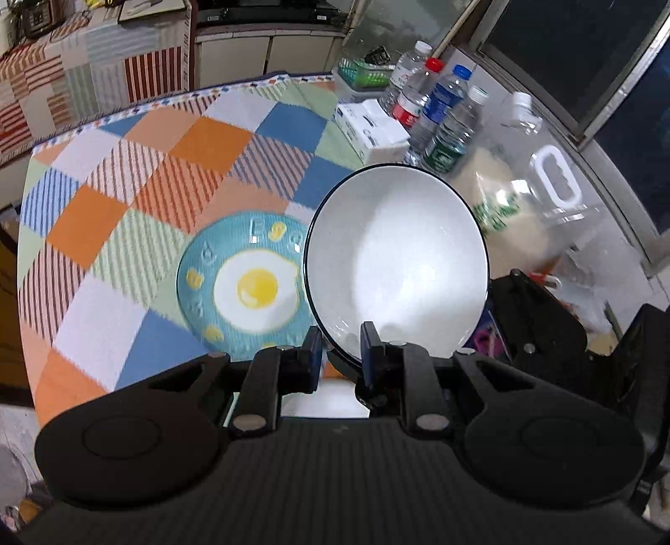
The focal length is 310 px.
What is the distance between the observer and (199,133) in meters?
0.502

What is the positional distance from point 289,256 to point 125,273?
0.233 metres

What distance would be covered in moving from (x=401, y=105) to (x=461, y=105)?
14.6cm

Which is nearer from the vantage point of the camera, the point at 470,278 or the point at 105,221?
the point at 470,278

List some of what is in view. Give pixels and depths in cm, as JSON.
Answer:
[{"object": "tissue pack", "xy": [371, 132], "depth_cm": 53.7}, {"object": "blue egg plate", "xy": [235, 289], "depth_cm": 37.0}, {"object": "checked tablecloth", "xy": [138, 176], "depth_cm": 42.8}, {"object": "white bowl", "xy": [398, 260], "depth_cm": 19.1}]

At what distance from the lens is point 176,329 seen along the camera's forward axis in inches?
13.70

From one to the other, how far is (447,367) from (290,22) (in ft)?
5.130

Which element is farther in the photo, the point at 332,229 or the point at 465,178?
the point at 465,178

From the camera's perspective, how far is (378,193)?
0.173 meters

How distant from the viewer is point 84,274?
1.087 ft

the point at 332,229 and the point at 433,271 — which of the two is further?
the point at 433,271

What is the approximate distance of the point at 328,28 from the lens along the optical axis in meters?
1.210

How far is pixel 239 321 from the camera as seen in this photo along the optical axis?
13.94 inches

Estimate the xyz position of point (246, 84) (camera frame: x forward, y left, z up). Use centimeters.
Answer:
(60.2, 20.7, 39.3)

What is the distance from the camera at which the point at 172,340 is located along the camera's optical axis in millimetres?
340

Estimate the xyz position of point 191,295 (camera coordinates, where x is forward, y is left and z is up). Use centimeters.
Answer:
(33.9, 17.4, -4.2)

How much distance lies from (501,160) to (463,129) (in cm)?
8.3

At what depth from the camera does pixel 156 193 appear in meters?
0.425
